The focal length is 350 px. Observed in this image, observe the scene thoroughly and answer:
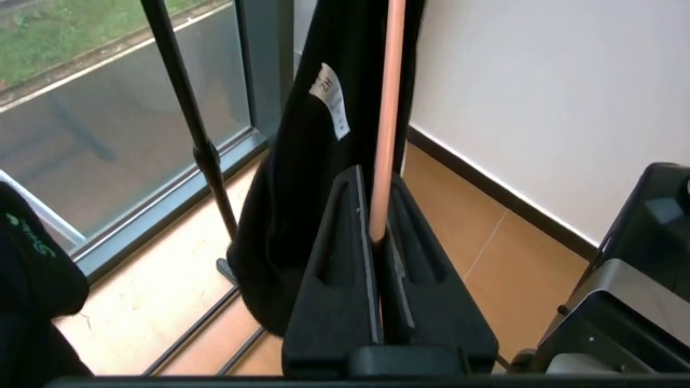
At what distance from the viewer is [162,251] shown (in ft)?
3.80

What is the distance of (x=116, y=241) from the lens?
3.532ft

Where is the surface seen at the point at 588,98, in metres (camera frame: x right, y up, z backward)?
(0.699, 0.266, -0.981)

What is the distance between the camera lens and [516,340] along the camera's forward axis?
114.1cm

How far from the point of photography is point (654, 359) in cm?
36.2

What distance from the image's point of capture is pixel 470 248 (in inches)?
51.38

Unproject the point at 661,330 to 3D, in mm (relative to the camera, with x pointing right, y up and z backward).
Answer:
(336, -145, -362)

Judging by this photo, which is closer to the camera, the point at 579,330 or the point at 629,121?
the point at 579,330

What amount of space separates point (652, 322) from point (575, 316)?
0.07m

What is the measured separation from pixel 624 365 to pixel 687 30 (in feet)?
2.69

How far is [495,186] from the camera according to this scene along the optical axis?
1397 mm

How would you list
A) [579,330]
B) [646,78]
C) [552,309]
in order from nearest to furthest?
[579,330], [646,78], [552,309]

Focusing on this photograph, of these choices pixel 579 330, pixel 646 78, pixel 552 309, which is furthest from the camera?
pixel 552 309

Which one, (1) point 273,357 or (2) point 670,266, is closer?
(2) point 670,266

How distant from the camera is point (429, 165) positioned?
1.49m

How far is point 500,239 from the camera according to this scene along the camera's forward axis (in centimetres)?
133.9

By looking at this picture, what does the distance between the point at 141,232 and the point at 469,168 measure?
1215mm

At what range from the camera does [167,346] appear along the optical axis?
1.01m

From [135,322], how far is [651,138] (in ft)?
5.14

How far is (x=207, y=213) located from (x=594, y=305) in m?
1.15

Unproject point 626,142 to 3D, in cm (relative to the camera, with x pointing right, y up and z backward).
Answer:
(82.5, 14.3, -99.8)

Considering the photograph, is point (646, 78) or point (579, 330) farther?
point (646, 78)

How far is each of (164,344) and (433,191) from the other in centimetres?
108.1
